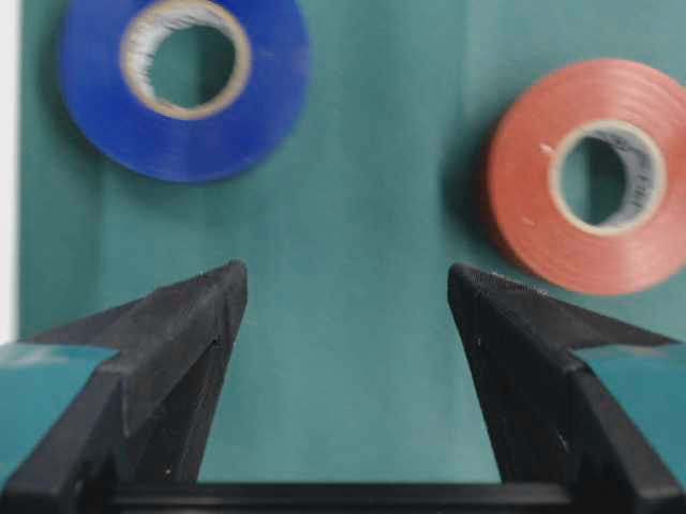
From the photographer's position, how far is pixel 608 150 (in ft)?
0.759

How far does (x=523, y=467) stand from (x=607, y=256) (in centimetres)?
10.9

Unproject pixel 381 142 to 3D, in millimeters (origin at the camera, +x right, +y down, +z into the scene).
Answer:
(16, -36, 226)

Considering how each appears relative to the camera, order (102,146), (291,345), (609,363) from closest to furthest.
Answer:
1. (609,363)
2. (102,146)
3. (291,345)

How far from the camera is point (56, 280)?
0.219 metres

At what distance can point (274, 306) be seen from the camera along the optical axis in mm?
224

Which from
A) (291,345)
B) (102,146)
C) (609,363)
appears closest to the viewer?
(609,363)

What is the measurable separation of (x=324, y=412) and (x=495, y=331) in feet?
0.340

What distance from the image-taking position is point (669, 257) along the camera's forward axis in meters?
0.213

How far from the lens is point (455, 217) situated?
8.97 inches

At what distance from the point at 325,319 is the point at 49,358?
0.138 m

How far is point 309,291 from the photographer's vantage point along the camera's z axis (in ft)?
0.737

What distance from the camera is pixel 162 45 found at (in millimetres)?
221

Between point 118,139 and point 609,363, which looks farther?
point 118,139

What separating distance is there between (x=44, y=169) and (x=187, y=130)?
5.2 cm

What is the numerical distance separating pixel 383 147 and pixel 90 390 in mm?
155

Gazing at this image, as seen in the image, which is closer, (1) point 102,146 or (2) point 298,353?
(1) point 102,146

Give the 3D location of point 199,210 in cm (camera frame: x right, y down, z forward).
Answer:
(-4.3, -1.4, 22.2)

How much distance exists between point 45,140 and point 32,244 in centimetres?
3.4

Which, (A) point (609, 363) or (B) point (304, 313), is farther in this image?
(B) point (304, 313)

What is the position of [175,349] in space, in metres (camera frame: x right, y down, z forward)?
(-0.027, 0.017, 0.117)

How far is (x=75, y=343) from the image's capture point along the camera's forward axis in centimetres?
10.3

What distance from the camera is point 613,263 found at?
0.696ft
